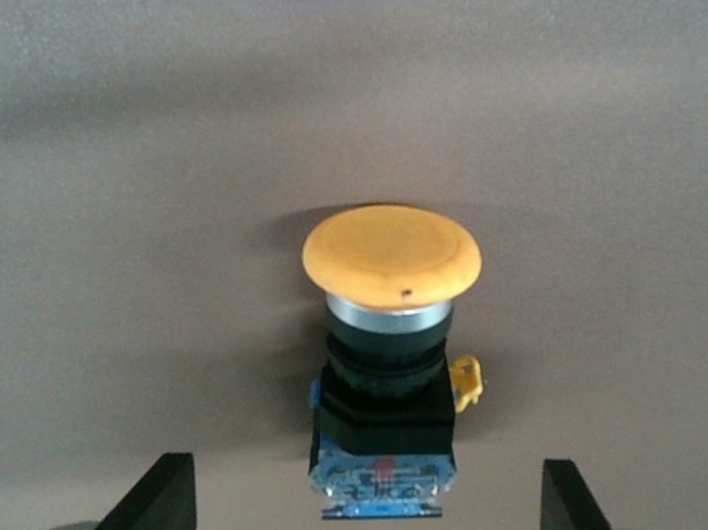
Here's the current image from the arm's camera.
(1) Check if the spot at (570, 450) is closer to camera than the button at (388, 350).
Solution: No.
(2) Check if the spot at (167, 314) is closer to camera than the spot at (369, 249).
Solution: No.
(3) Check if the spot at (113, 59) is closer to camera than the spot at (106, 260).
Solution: Yes.
